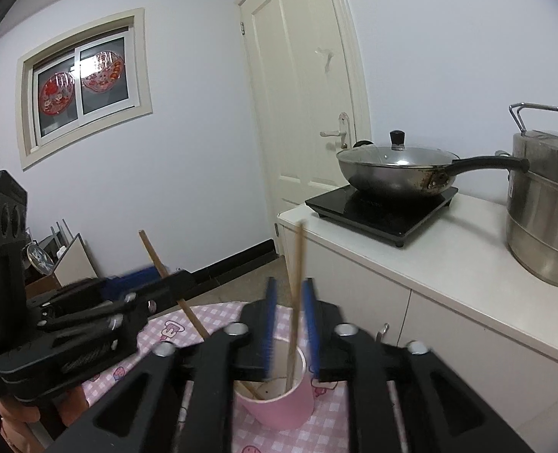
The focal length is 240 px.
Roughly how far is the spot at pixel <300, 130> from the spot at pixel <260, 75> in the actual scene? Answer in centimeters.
About 52.3 cm

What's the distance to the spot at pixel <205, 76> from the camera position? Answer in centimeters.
About 130.7 cm

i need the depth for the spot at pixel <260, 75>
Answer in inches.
About 50.6 in

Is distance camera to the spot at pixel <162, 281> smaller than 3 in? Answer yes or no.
No

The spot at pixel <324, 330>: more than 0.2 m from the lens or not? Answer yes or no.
No

